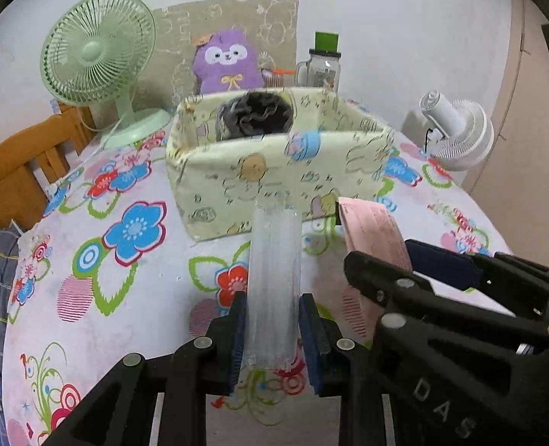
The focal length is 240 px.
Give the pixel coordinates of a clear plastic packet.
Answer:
[274, 276]

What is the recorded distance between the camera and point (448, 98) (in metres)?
0.670

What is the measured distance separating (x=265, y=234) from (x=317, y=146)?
3.16 inches

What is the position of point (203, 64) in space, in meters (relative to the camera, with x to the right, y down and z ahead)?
(-0.147, -0.341, 0.403)

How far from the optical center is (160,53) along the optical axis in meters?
0.410

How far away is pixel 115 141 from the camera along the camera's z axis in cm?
38.1

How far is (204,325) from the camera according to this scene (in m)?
0.165

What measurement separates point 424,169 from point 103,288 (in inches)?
18.76

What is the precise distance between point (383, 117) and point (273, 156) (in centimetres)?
73.6

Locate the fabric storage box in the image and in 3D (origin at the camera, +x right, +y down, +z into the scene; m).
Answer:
[268, 185], at (-0.004, -0.029, 0.179)

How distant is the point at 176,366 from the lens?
6.1 cm

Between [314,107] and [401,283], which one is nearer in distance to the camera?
[401,283]

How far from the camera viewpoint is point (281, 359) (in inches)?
4.02

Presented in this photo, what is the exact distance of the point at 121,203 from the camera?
0.861 feet

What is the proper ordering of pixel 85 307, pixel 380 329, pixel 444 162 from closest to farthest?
pixel 380 329, pixel 85 307, pixel 444 162

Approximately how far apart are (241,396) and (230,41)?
599 millimetres

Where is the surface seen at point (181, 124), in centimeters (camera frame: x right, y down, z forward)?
(-9.4, -10.3, 21.4)

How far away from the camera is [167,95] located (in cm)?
49.8

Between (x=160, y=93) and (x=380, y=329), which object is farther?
(x=160, y=93)
